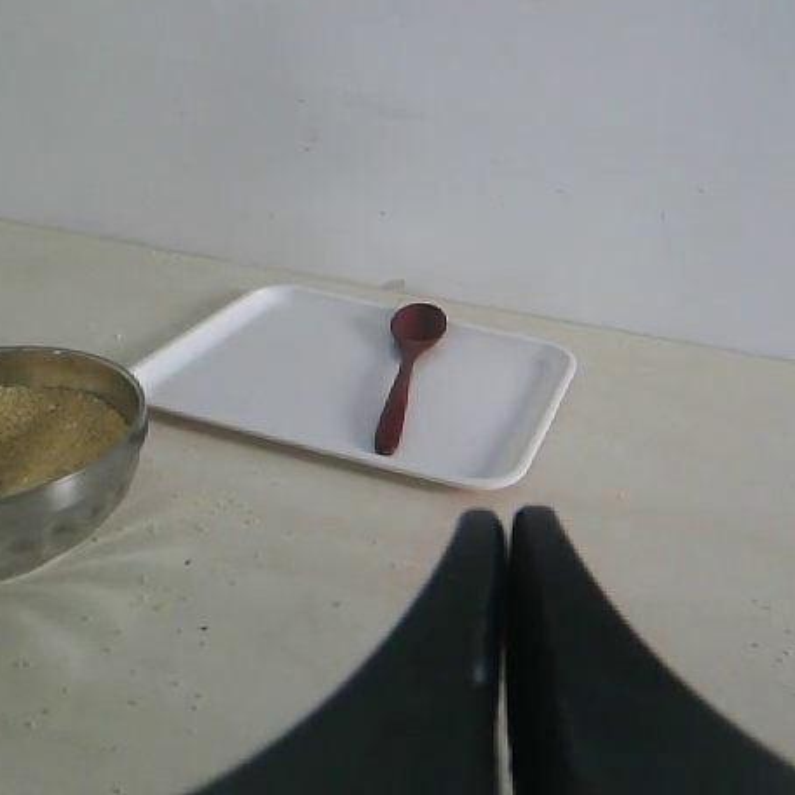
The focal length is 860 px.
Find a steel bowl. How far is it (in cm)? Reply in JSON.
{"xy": [30, 499], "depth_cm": 35.0}
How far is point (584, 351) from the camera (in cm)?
66.6
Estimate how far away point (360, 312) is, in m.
0.677
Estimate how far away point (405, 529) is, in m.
0.454
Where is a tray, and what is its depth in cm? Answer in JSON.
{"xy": [482, 393], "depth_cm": 58.9}
